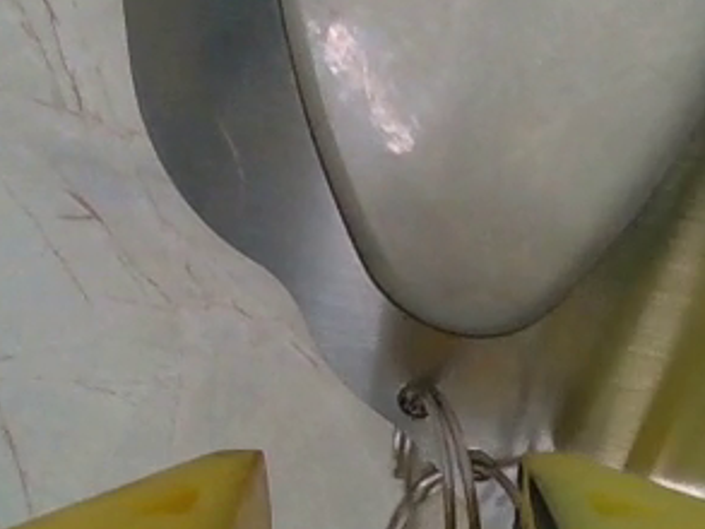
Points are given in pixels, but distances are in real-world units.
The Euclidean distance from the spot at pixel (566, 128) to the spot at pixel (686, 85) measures 1.2 centimetres.
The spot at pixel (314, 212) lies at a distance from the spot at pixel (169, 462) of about 4.4 centimetres.
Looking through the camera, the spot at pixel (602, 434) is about 10.4 centimetres away.
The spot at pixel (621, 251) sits 9.5 centimetres from the camera.
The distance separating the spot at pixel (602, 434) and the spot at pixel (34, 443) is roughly 8.1 centimetres.
